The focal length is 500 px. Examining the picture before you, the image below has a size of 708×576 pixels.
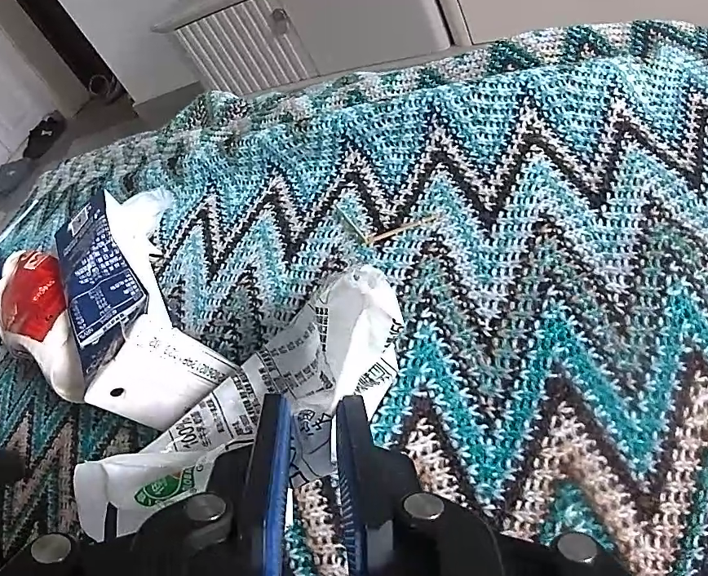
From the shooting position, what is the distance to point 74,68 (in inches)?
90.37

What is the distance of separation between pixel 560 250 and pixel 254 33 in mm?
988

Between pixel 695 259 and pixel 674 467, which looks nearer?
pixel 674 467

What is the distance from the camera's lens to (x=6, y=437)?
0.724 feet

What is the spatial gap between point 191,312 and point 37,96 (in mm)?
2768

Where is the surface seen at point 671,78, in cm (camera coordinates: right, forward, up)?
(15.3, 18.8, 9.7)

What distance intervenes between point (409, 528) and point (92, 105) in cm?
274.5

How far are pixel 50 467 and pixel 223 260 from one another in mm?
134

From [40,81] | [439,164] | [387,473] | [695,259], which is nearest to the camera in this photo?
[387,473]

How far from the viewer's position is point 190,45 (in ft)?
3.299

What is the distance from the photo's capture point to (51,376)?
186 mm

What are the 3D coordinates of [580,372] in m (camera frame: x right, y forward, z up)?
(0.068, 0.139, -0.025)

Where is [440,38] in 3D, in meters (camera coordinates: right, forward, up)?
(0.178, 0.888, 0.485)

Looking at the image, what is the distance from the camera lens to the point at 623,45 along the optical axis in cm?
21.3

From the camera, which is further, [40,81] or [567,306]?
[40,81]

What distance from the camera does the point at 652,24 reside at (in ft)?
0.694

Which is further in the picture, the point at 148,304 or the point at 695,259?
the point at 148,304

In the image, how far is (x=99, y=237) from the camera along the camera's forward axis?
7.96 inches

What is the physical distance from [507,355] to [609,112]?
123 millimetres

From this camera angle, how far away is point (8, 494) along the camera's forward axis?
195 mm

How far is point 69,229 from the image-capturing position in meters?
0.221

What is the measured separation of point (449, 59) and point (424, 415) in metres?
0.191

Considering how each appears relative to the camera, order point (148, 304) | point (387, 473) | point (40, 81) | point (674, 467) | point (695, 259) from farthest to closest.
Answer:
point (40, 81), point (148, 304), point (695, 259), point (674, 467), point (387, 473)
